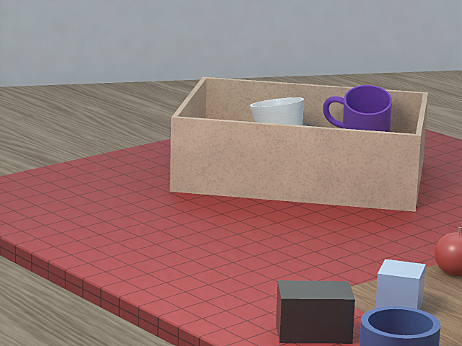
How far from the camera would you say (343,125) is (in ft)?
7.79

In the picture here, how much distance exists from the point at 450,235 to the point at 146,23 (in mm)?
3434

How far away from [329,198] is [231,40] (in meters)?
3.20

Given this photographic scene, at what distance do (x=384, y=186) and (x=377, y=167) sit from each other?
3.1 cm

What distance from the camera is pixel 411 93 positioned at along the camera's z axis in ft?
8.05

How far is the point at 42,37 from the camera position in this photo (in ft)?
17.20

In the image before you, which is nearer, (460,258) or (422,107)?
(460,258)

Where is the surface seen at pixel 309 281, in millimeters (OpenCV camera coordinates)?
(96, 133, 1818)

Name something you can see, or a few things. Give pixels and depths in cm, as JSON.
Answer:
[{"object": "mug", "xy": [362, 109], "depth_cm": 241.0}]

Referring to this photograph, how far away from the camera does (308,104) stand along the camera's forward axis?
249.1cm

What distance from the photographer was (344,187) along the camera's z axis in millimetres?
2258

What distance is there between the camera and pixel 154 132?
4766mm

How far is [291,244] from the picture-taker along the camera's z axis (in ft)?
6.89

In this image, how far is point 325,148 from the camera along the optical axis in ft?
7.36

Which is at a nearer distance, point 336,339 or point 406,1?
point 336,339

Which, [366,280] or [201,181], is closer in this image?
[366,280]

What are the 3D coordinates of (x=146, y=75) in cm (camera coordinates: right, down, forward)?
(-30.7, -35.4, 537.9)

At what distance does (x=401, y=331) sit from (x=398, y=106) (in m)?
0.76
